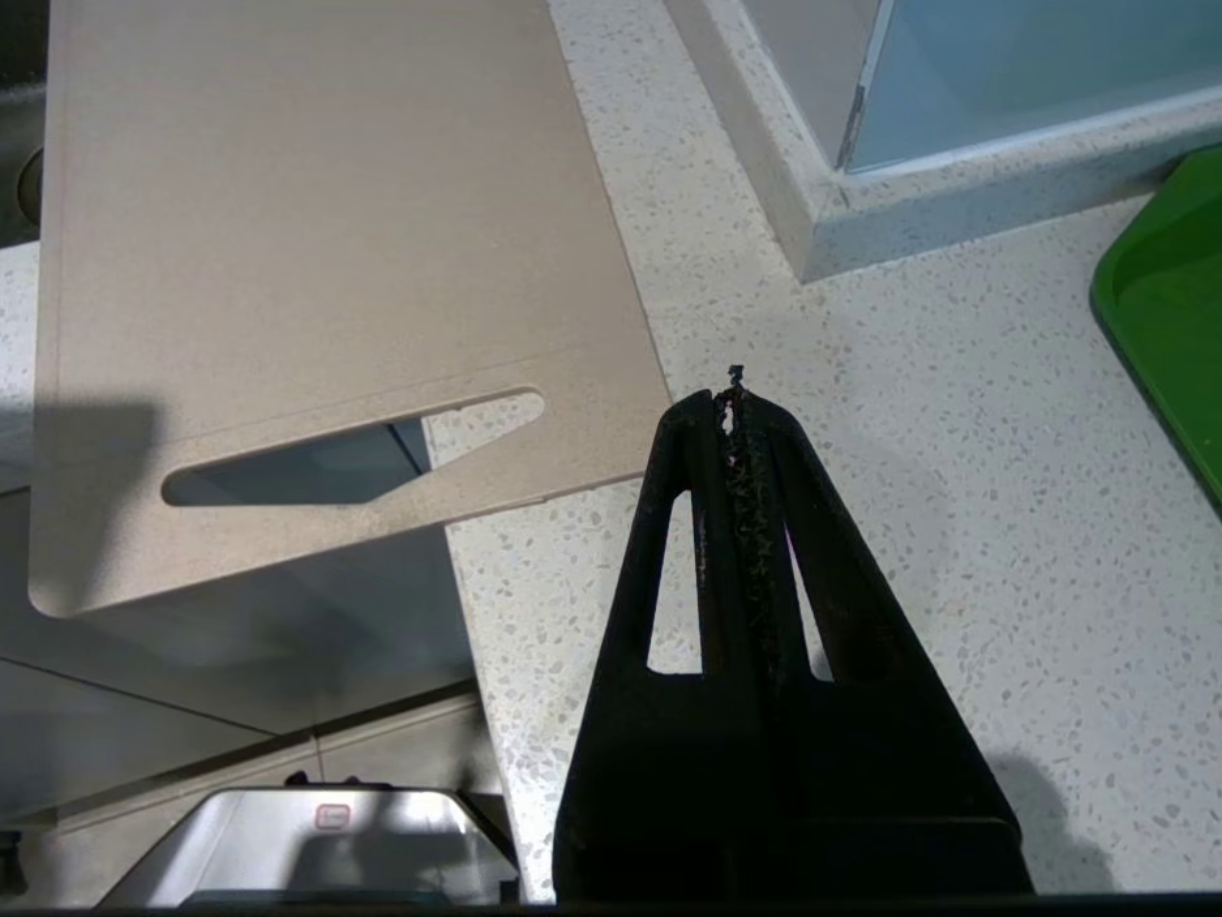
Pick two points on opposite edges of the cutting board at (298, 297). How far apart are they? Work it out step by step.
True size ≈ 24.9 cm
Opposite edges: (41, 297), (637, 297)
Apparent size = 637 - 41 = 596 px
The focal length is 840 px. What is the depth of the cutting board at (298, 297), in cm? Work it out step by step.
Distance from the camera = focal length · true size / apparent size = 840 · 24.9 / 596 = 35.1 cm
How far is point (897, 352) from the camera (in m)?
0.341
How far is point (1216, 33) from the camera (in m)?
0.325
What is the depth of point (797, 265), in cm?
35.1
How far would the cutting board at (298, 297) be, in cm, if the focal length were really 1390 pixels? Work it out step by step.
Distance from the camera = focal length · true size / apparent size = 1390 · 24.9 / 596 = 58.1 cm
